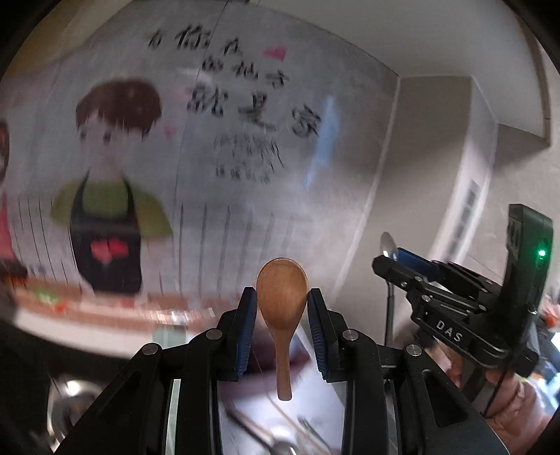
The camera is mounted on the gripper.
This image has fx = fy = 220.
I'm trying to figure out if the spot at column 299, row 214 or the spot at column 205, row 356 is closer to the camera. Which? the spot at column 205, row 356
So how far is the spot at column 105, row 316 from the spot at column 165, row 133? roughly 42 centimetres
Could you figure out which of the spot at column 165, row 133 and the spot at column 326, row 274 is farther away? the spot at column 326, row 274
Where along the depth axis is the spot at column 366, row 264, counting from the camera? roughly 47 centimetres
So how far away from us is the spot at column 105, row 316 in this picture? roughly 34 centimetres
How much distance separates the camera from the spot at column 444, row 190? roughly 29 centimetres
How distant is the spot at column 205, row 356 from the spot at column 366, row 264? roughly 46 centimetres
